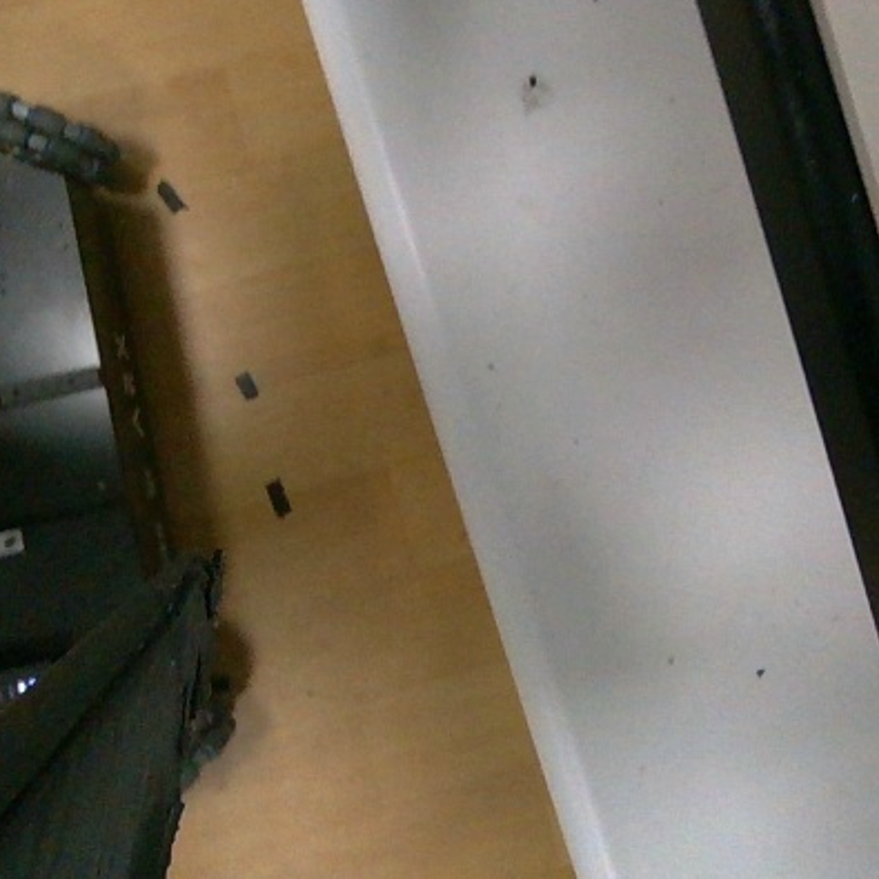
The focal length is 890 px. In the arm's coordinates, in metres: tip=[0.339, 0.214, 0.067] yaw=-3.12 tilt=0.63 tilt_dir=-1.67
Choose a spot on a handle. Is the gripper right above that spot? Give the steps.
Handle: at (804, 257)
Where the gripper would land: (445, 489)
Error right in the picture ≈ 0.024 m
Error up in the picture ≈ 0.032 m
Picture right, in the arm's axes = (cos(yaw), sin(yaw)) = (cos(-3.12), sin(-3.12)) = (-1.000, -0.022)
Picture up, in the arm's axes = (-sin(yaw), cos(yaw)) = (0.022, -1.000)
Move = error right × picture right + error up × picture up = 0.024 × (-1.000, -0.022) + 0.032 × (0.022, -1.000) = (-0.023, -0.033) m
Target = tip + move = (0.339, 0.214) + (-0.023, -0.033) = (0.316, 0.181) m
Distance to move = √((-0.023)² + (-0.033)²) = 0.040 m
Lined up (within 0.02 m)? 0.040 ≥ 0.02, so no
